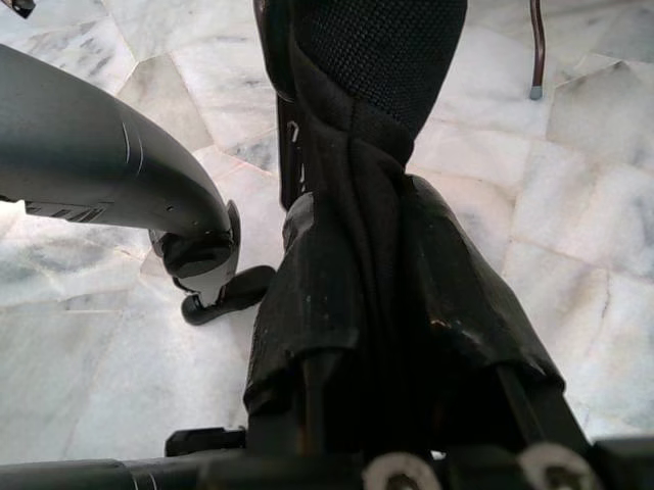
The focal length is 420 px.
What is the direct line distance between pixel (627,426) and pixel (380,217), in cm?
Around 91.0cm.
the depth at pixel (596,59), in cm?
Around 104.3cm.
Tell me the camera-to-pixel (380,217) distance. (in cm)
Around 6.7cm.
